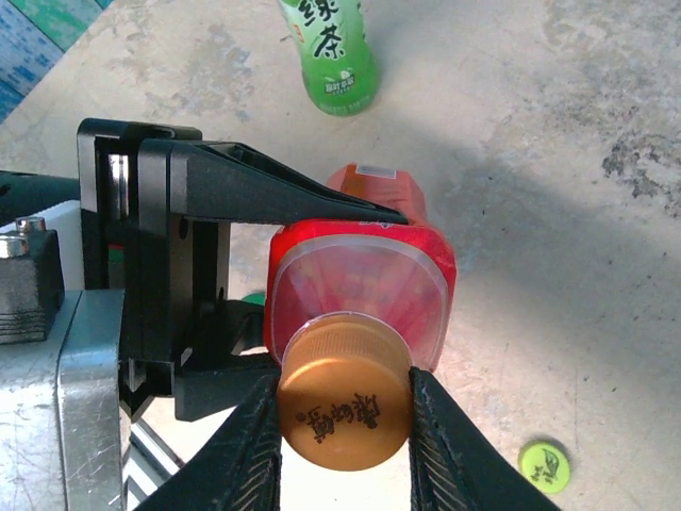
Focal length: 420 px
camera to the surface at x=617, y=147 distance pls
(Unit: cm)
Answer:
I'd estimate 32.8 centimeters.
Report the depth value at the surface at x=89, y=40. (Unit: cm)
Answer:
50.3 centimeters or so.
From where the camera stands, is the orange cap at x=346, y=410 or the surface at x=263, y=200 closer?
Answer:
The orange cap at x=346, y=410.
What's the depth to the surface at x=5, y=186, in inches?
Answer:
Roughly 5.5 inches.
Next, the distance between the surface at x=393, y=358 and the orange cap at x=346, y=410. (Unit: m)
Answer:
0.015 meters
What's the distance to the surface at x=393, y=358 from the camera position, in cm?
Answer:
That's 8.9 centimeters.
